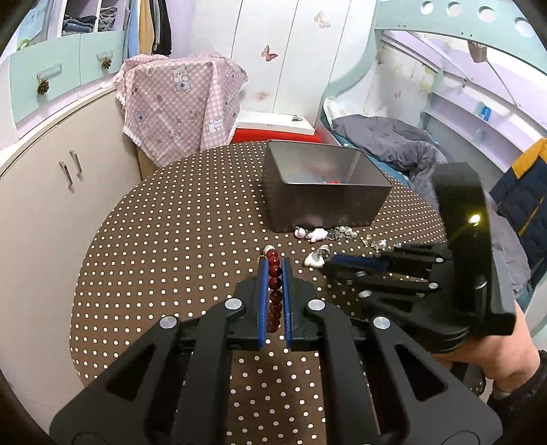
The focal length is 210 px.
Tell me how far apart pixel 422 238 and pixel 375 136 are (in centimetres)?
116.6

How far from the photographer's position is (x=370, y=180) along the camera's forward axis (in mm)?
265

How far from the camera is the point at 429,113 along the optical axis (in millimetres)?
1502

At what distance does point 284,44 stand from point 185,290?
166.8cm

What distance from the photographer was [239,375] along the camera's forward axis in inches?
4.67

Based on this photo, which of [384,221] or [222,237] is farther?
[384,221]

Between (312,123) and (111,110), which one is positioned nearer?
(111,110)

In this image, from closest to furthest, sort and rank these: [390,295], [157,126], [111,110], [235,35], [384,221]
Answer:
[390,295] < [384,221] < [111,110] < [157,126] < [235,35]

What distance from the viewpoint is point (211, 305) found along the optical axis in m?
0.16

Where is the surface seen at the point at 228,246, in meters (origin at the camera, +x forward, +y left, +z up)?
(0.207, 0.046, -0.035)

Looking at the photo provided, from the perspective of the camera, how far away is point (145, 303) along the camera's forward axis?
14.4 cm

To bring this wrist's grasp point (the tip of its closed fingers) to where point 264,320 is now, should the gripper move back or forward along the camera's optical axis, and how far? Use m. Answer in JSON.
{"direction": "back", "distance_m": 0.056}

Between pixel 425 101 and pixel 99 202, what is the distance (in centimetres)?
264.0

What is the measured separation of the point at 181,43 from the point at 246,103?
0.73 m

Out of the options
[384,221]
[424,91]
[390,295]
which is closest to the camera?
[390,295]

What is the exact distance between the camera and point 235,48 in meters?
1.18

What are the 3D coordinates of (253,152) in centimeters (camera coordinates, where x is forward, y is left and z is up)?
(35.8, 3.7, 10.2)

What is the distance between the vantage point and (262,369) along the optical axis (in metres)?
0.12

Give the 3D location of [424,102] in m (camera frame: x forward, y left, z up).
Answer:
(1.521, -1.512, 1.097)

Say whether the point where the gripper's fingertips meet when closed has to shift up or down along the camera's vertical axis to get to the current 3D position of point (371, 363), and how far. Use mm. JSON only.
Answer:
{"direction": "down", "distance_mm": 20}

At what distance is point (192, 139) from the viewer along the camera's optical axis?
89.4cm

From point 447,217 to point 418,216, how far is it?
283 mm

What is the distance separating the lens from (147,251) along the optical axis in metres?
0.18

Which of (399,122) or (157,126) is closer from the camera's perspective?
(157,126)

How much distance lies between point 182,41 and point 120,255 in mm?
1557

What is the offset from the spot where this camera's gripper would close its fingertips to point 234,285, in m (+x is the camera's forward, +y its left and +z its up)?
(0.047, 0.035, -0.031)

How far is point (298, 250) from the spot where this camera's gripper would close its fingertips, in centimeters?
9.3
